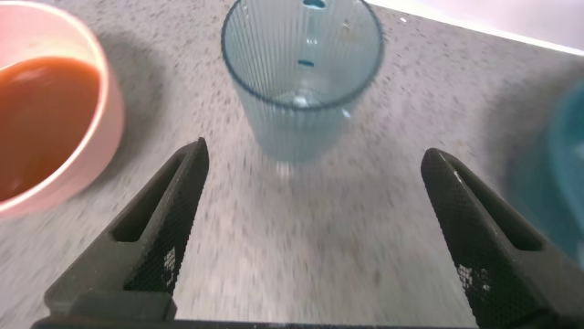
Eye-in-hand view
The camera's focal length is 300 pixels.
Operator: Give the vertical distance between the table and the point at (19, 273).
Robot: 0.0 inches
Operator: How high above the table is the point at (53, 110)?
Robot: 1.0 inches
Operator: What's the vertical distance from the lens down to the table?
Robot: 9.2 inches
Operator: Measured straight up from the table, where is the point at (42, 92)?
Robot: 1.1 inches
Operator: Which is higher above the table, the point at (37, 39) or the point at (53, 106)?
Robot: The point at (37, 39)
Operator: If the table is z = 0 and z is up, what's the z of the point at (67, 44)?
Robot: 2.1 inches
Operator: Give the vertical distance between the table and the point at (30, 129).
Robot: 0.9 inches
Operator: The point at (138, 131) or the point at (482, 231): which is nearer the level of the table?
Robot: The point at (138, 131)
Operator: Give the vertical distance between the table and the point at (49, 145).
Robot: 0.8 inches
